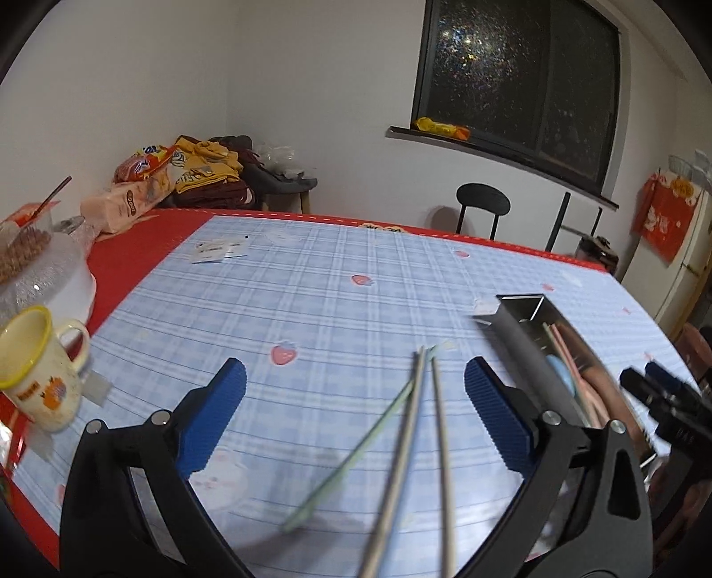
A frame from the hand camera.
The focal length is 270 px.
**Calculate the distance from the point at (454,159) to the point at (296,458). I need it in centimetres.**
Roughly 128.4 cm in a straight line.

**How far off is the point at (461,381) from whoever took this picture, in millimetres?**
242 mm, roughly.

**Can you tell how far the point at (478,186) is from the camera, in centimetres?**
102.0 cm from the camera.

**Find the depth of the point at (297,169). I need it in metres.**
0.938 m from the camera.

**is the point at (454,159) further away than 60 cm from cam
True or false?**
True.

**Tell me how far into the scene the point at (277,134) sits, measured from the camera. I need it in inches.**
About 41.8 in.

